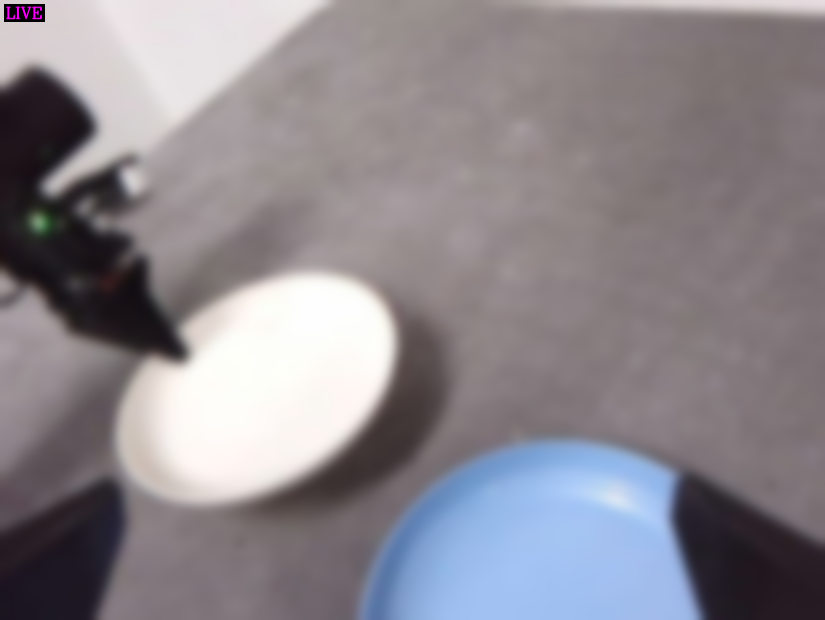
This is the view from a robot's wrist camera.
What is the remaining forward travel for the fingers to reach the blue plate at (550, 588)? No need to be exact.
21 cm

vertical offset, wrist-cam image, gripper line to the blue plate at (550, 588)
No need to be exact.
20 cm down

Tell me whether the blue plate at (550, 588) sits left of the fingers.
nope

